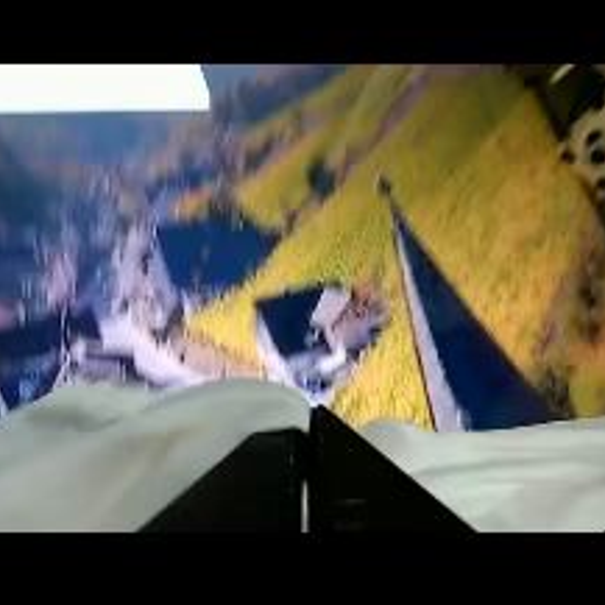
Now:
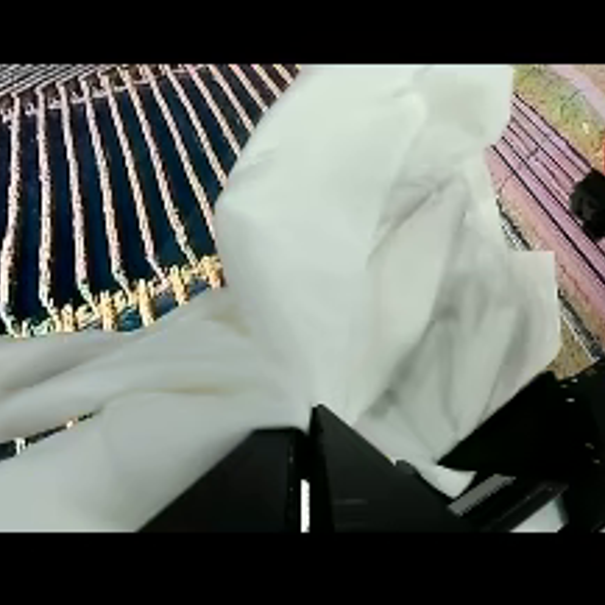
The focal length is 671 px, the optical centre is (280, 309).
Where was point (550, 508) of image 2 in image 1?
out of view
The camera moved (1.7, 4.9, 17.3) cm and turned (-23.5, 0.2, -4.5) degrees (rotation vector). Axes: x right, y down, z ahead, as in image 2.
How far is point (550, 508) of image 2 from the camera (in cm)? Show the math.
Same point in image 1: out of view, so can't triangulate
Estimated depth: about 52.2 cm
